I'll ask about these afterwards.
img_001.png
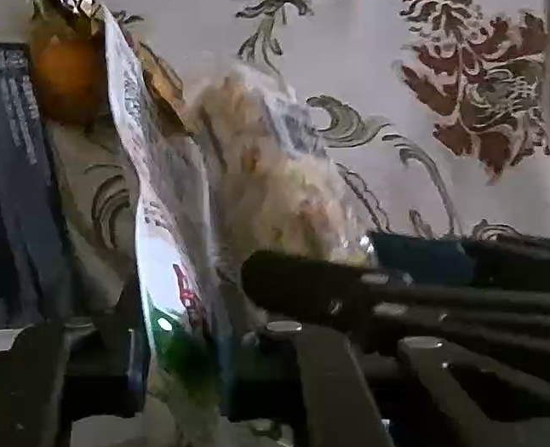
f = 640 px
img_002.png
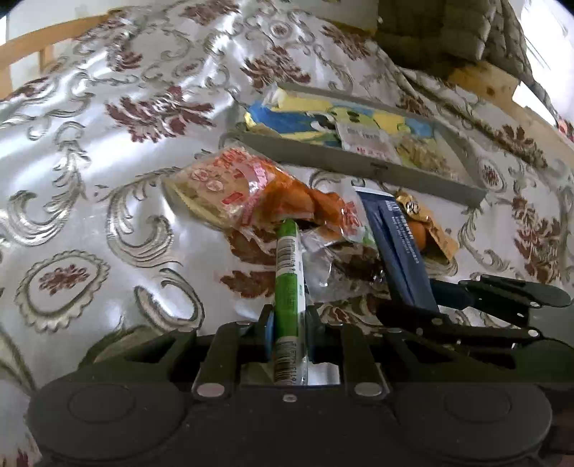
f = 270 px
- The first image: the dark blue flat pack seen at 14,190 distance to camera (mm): 198
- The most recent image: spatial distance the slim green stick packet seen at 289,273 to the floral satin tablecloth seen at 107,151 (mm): 209
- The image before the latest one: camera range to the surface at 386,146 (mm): 312
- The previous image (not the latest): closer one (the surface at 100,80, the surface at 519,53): surface at 100,80
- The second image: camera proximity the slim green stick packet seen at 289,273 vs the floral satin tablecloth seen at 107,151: slim green stick packet
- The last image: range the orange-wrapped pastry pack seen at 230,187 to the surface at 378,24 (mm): 923
